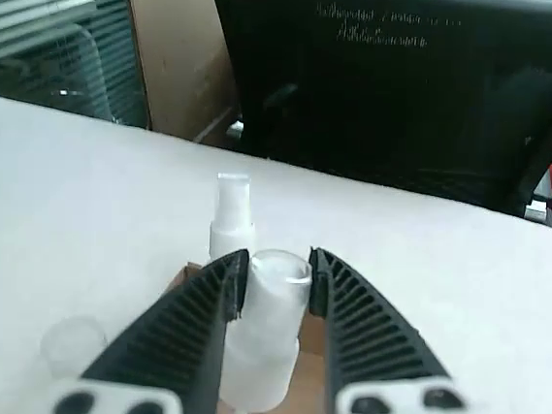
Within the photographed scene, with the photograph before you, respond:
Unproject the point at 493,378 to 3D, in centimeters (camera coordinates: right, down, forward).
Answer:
(14.6, 11.5, 29.2)

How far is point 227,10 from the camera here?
1.740 feet

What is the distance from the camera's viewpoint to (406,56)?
48.6 centimetres

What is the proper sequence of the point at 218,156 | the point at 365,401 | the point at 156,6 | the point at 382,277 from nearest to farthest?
the point at 365,401
the point at 382,277
the point at 218,156
the point at 156,6

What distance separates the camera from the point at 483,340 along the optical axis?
1.041 ft

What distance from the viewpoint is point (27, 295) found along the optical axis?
34.7 cm

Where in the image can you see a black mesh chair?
(428, 94)

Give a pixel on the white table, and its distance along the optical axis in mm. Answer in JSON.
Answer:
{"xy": [60, 181], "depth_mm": 456}

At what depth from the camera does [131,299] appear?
346 millimetres

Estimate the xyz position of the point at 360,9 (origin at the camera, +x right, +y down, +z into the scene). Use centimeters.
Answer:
(8.9, -21.0, 45.9)

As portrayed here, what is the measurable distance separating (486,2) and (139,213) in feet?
1.27

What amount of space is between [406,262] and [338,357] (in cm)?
30.7

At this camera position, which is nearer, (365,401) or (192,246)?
(365,401)

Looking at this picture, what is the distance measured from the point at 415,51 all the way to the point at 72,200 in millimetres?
391

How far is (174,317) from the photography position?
10.2 centimetres

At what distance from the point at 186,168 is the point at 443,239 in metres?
0.28

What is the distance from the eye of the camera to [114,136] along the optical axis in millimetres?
531

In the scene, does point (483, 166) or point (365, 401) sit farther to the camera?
point (483, 166)

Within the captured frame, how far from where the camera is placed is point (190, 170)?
48.2 cm
